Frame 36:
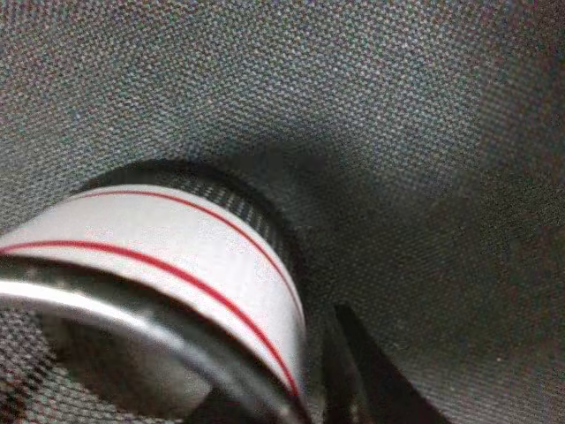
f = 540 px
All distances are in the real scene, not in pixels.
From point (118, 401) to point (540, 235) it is 0.134 meters.
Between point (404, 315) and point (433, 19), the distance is 0.087 meters.
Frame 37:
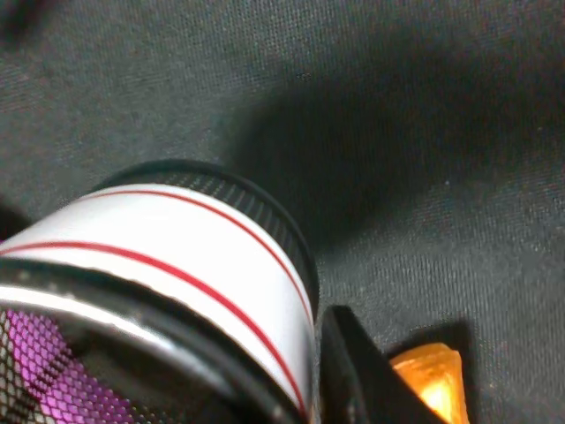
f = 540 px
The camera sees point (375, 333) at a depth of 0.253 meters.
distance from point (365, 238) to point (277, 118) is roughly 0.067 meters
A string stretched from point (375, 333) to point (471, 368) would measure 0.047 meters.
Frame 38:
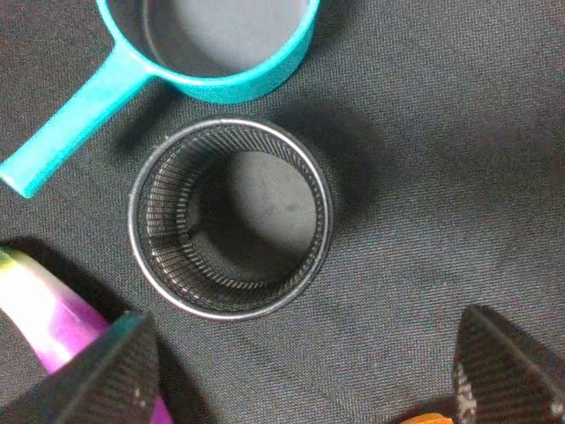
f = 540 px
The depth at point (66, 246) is 0.327 meters.
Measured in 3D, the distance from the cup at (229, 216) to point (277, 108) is 0.070 meters.
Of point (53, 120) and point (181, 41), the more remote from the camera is point (181, 41).
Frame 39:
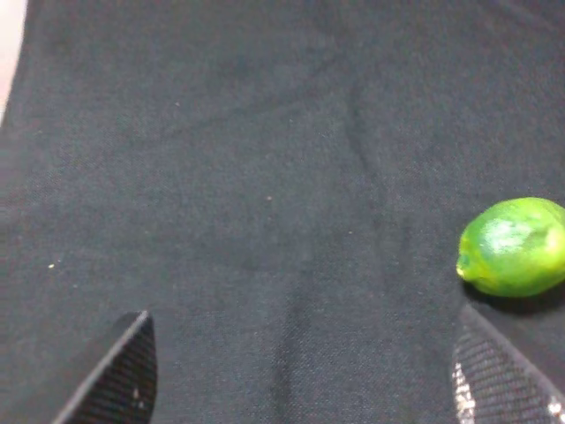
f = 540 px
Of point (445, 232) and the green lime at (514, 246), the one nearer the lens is the green lime at (514, 246).
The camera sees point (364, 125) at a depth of 0.466 meters.
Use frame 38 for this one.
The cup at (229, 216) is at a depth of 0.316 meters.
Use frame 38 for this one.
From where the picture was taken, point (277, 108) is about 0.316 meters away.
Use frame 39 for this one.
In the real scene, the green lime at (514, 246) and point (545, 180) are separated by 0.117 meters, point to point.
